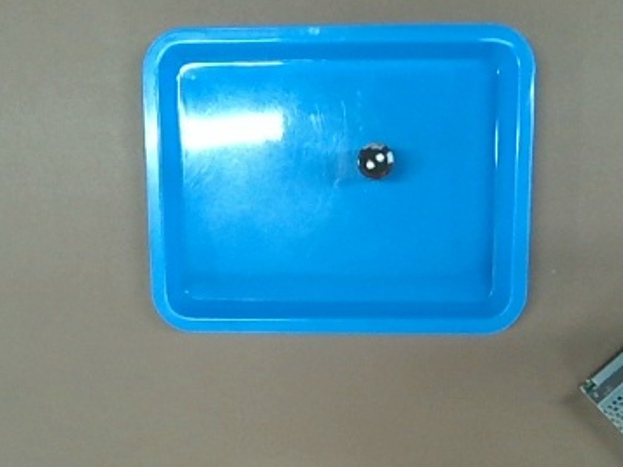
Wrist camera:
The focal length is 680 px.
Question: Let's figure out how wide the blue tray is. (Unit: cm) Format: JSON
Answer: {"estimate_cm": 33.4}

Question: Depth of the blue tray from the viewer in cm? Format: JSON
Answer: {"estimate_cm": 62.3}

